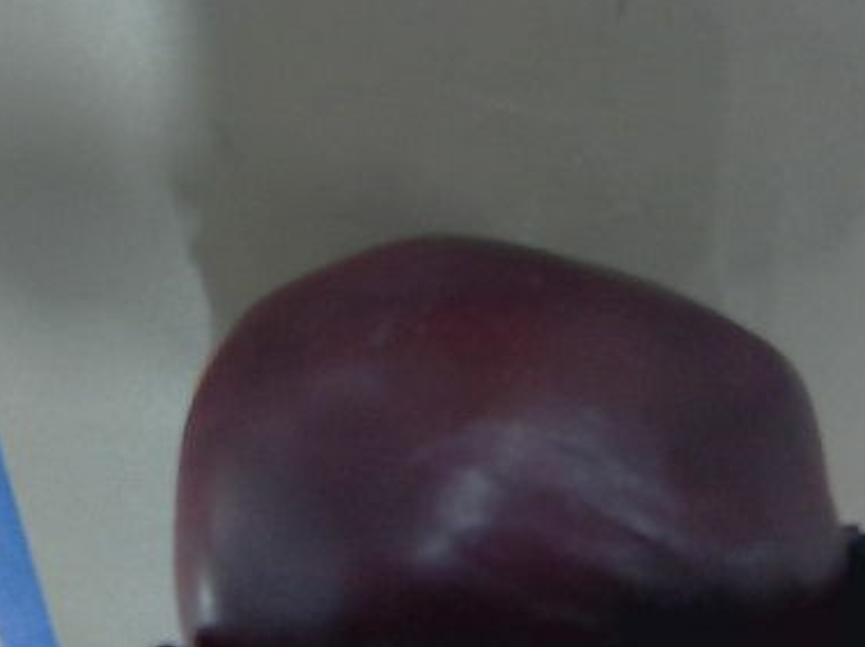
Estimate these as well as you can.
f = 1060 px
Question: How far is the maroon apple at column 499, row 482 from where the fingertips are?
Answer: approximately 3.8 centimeters

